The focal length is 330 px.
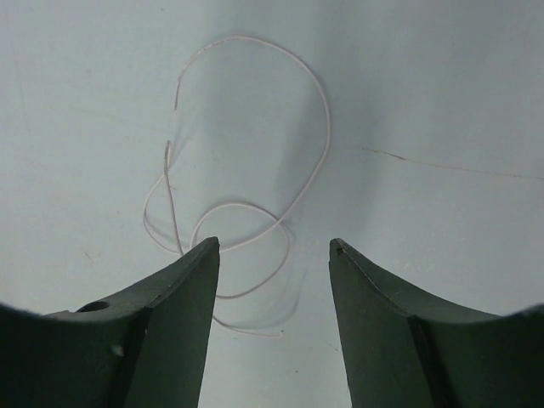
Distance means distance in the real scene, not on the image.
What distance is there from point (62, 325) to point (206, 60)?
0.199m

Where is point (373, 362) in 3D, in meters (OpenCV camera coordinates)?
(0.025, 0.039, 0.083)

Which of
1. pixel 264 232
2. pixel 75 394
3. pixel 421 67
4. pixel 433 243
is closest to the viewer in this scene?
pixel 75 394

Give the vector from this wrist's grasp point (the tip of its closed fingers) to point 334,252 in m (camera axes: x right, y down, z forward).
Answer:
(0.026, 0.003, -0.008)

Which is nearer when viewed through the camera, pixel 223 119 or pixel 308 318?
pixel 223 119

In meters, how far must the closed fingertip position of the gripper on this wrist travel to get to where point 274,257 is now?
0.086

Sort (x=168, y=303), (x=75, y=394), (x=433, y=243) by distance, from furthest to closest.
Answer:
(x=433, y=243), (x=168, y=303), (x=75, y=394)

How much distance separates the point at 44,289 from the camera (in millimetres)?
306

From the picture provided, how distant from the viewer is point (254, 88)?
20.7 cm

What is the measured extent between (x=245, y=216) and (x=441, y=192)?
0.409 feet

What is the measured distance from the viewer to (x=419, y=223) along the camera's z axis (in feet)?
0.659

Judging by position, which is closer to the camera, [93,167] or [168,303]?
[168,303]

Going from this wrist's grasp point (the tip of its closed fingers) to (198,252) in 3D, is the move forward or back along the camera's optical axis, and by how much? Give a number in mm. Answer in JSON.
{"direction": "back", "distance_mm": 27}

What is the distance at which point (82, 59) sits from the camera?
0.233m

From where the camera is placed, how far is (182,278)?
95 mm

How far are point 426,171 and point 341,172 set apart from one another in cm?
4.9

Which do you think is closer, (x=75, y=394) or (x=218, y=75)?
(x=75, y=394)

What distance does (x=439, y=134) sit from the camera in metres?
0.186

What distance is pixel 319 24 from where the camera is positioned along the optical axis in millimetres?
187

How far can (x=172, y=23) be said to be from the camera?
0.210 meters

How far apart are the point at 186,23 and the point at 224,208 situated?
121mm

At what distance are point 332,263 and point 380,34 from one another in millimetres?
129

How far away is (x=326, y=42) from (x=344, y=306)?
0.483 feet

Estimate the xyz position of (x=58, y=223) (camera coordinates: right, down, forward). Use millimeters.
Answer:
(-185, 14, 279)

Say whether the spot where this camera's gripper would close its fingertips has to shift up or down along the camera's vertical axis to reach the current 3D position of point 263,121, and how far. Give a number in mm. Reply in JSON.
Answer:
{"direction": "up", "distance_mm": 70}

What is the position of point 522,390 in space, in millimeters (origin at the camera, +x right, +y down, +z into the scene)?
(28, 21, 38)

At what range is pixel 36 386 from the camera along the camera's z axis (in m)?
0.042
